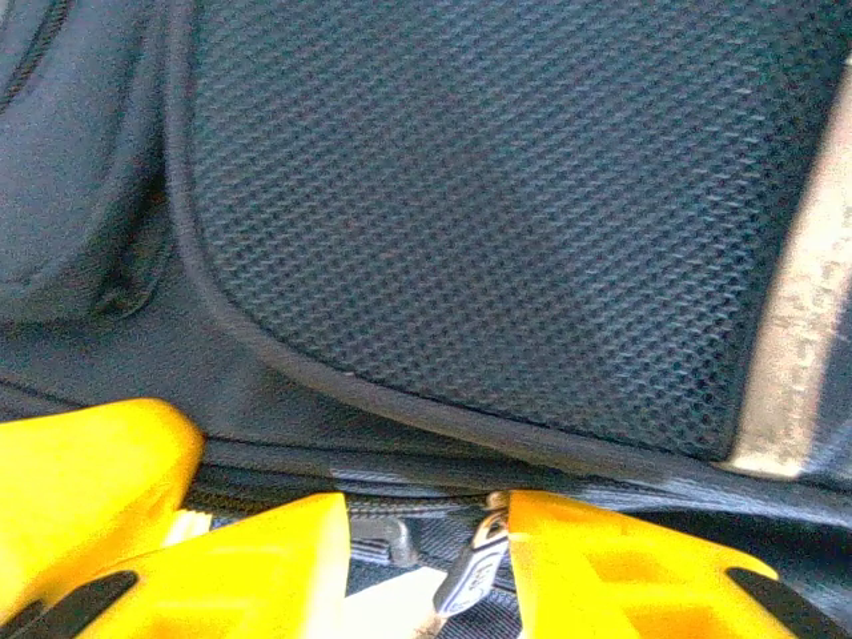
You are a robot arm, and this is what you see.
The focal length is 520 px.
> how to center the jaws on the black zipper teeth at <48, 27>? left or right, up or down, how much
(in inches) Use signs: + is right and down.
-2.9, -3.2
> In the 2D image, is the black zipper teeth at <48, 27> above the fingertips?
yes
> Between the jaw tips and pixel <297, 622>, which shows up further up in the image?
the jaw tips
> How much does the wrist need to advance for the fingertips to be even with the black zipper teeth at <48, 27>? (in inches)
1.7
